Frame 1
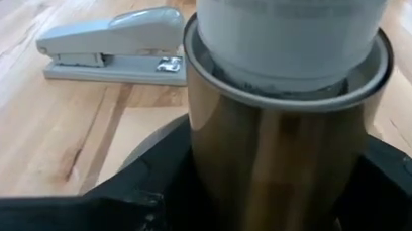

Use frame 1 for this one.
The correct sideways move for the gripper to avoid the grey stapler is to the right.
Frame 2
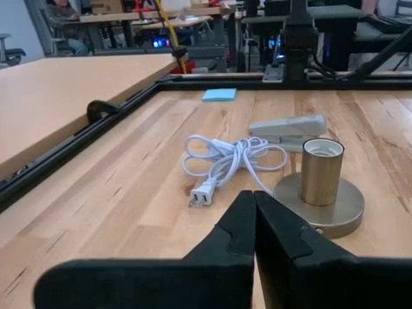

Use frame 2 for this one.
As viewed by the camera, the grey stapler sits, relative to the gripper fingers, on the right.
